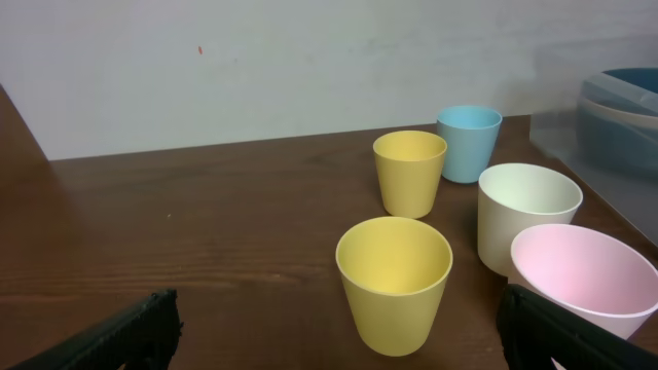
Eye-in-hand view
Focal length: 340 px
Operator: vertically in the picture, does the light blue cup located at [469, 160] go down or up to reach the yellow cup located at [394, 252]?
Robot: down
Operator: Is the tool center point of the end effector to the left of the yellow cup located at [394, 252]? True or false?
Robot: true
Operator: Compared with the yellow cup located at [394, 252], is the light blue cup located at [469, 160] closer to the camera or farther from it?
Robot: farther
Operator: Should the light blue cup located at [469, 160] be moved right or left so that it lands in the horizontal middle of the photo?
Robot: left
